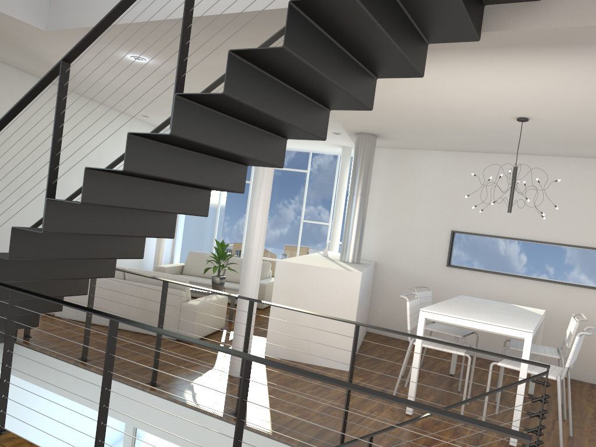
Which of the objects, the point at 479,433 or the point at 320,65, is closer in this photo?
the point at 320,65

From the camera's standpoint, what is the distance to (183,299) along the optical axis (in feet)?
15.3

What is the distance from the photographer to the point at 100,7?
3680 mm

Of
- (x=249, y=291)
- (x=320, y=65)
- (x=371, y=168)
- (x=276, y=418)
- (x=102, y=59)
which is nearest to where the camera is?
(x=320, y=65)

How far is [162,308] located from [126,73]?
8.77ft

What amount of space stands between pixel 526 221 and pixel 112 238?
164 inches

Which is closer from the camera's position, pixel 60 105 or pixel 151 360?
pixel 60 105

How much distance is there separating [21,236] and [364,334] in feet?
13.1

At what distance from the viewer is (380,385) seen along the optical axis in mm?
4085

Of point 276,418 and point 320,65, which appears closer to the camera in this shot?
point 320,65

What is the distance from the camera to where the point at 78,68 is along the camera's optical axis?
502 centimetres

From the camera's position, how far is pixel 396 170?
6.07 m

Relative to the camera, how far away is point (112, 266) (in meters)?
3.50

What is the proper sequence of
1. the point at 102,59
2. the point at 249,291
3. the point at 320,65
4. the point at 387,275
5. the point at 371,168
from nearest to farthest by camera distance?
the point at 320,65
the point at 249,291
the point at 102,59
the point at 371,168
the point at 387,275

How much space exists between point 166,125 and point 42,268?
3.79ft

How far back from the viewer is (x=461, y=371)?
419 cm

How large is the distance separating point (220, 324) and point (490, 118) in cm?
314

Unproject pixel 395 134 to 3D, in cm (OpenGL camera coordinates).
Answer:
(98, 104, -519)

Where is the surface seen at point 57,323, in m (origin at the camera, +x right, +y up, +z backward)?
(-2.18, -0.79, -4.68)

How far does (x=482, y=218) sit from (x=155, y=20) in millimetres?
3860

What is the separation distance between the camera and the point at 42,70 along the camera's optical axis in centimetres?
530

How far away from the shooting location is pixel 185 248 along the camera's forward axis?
9470mm

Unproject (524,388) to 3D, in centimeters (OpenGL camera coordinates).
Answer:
(138, -93, -315)
